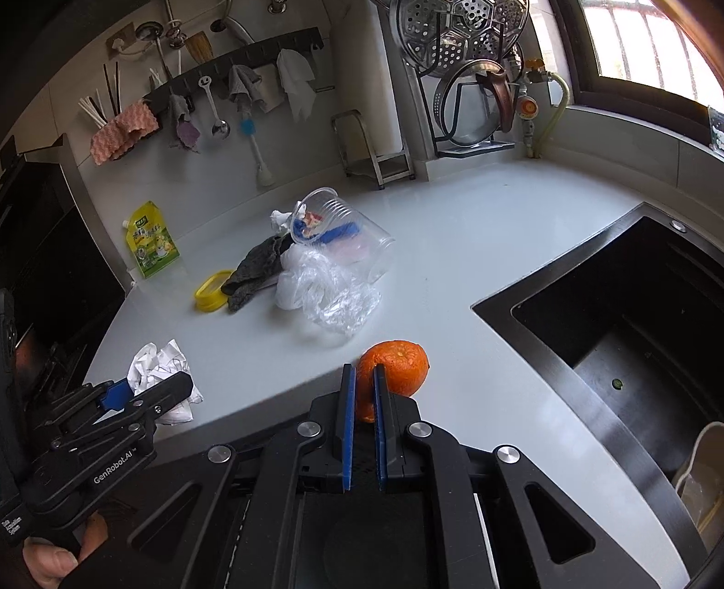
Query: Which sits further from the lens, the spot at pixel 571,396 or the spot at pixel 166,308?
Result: The spot at pixel 166,308.
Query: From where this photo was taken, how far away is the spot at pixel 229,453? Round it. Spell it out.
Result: Six centimetres.
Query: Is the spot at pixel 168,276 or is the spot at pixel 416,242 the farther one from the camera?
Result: The spot at pixel 168,276.
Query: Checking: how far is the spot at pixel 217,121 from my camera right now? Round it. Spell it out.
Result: Forty-nine centimetres.
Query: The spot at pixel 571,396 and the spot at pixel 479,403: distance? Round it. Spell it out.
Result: Six centimetres.
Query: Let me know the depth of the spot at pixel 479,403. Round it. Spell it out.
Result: Fifteen centimetres.
